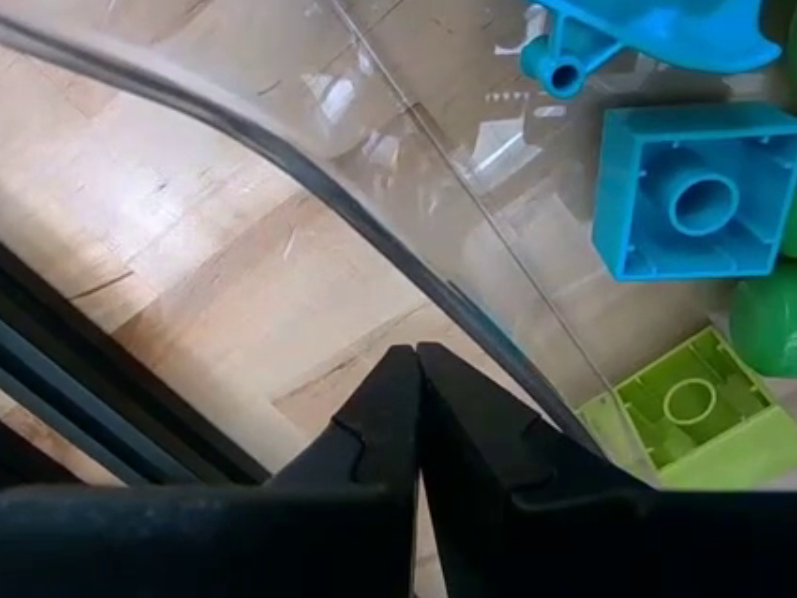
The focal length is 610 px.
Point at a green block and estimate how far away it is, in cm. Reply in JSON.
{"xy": [722, 439], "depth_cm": 15.1}
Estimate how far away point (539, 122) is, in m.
0.14
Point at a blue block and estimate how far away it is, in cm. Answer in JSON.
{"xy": [702, 164], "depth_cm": 12.4}
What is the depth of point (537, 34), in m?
0.13
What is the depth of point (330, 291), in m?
0.16
